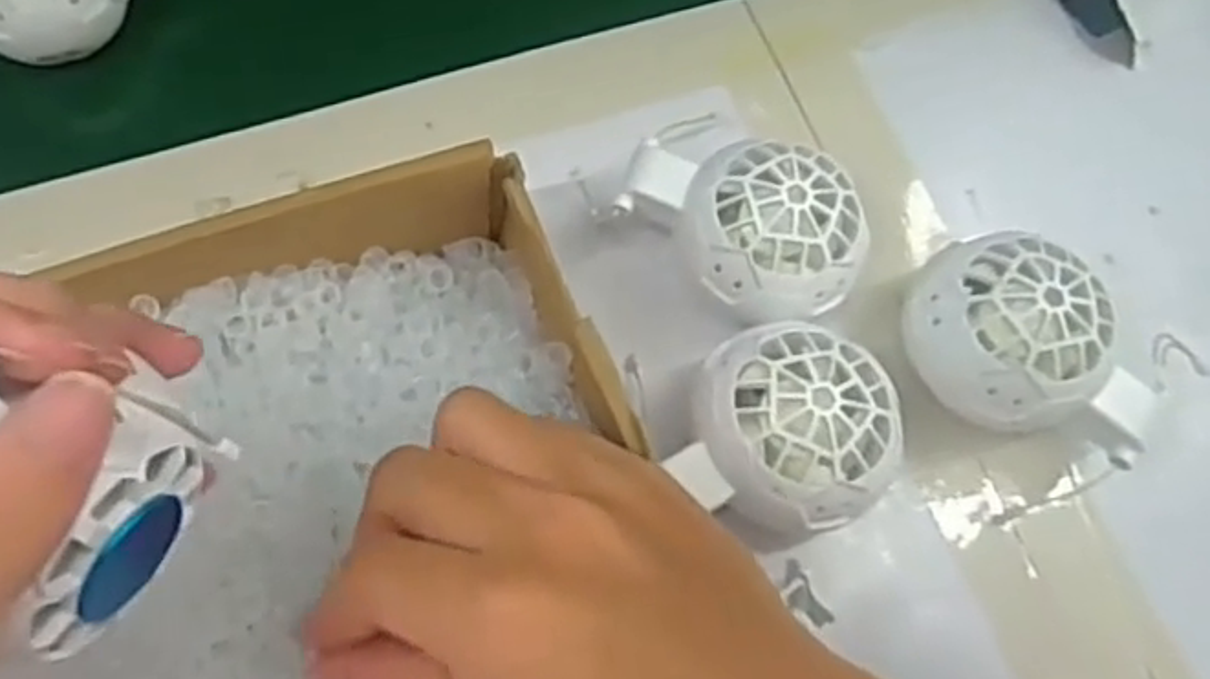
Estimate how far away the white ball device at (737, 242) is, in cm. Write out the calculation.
Endpoints: (606, 213), (865, 215)
Physical size ≈ 8.8 cm
Size in pixels = √((865 - 606)² + (215 - 213)²) = 259 px
Focal length ≈ 1090 px
Distance = focal length · physical size / size in pixels = 1090 · 8.8 / 259 = 37.0 cm
